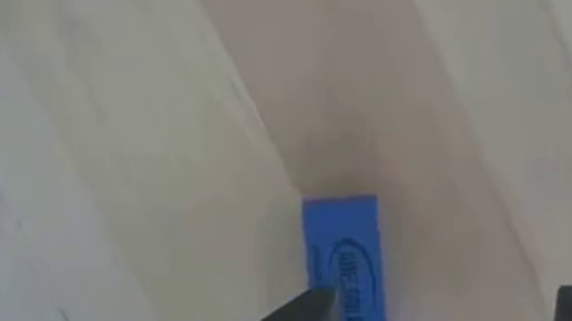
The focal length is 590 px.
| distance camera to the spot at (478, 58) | 0.148 meters |
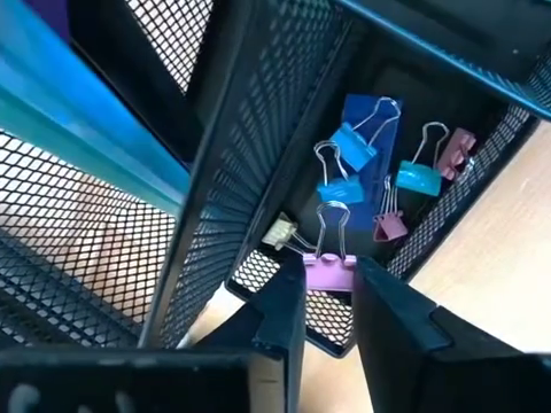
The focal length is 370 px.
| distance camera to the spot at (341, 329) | 0.158 meters |
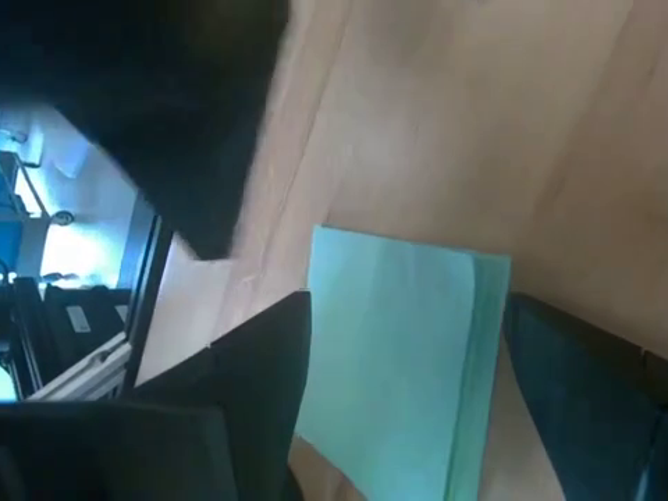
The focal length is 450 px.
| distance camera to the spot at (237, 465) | 0.064 meters |
